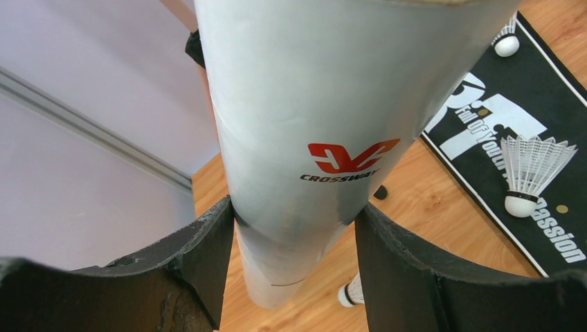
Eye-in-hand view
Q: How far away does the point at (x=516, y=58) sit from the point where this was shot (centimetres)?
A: around 40.2 centimetres
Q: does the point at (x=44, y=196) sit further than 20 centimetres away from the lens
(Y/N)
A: Y
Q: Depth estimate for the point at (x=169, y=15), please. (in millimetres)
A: around 549 millimetres
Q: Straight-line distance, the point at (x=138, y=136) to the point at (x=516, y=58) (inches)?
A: around 28.4 inches
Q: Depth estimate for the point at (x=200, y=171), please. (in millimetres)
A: around 759 millimetres
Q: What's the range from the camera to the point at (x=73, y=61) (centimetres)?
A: around 54.5 centimetres
